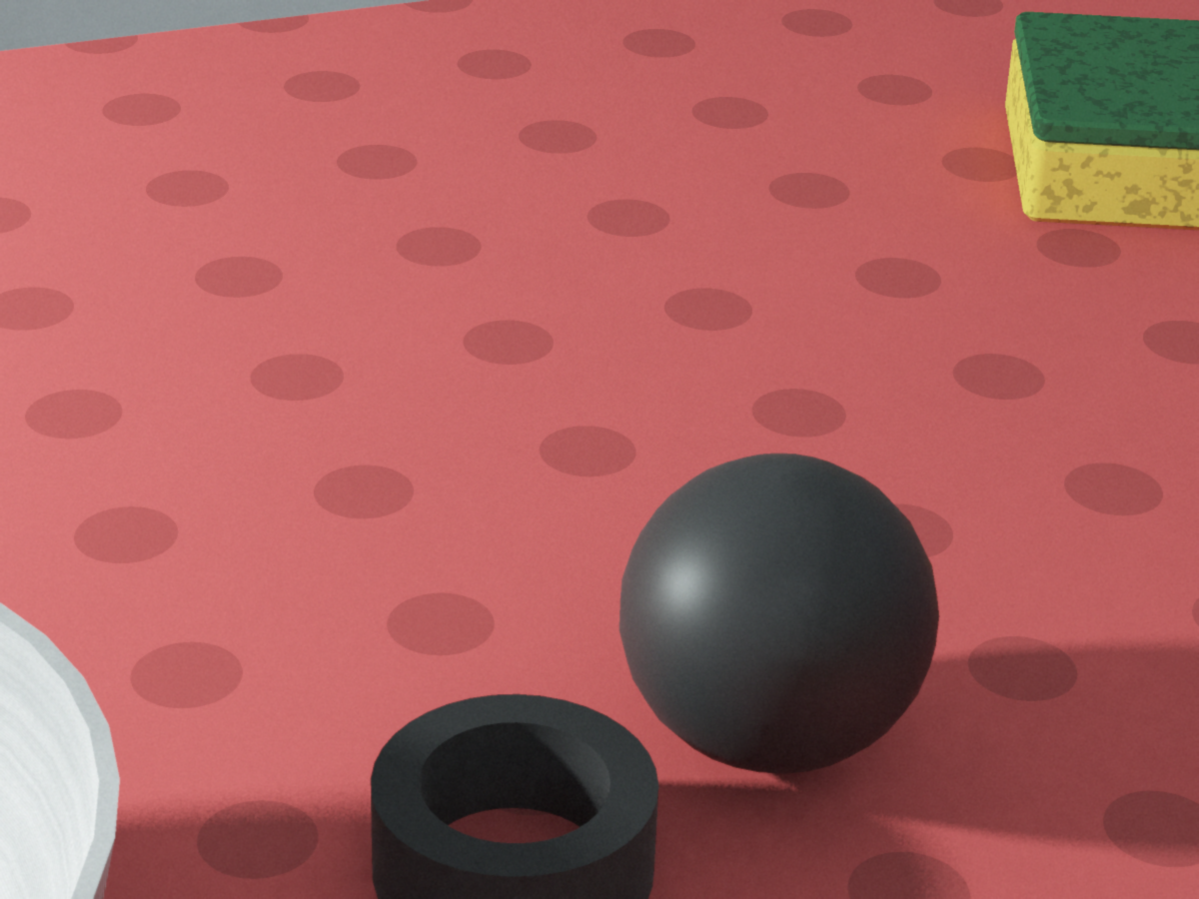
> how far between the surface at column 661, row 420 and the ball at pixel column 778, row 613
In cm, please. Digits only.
14.4
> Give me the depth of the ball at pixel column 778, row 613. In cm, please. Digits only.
44.2
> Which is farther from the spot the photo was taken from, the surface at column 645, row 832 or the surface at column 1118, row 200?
surface at column 1118, row 200
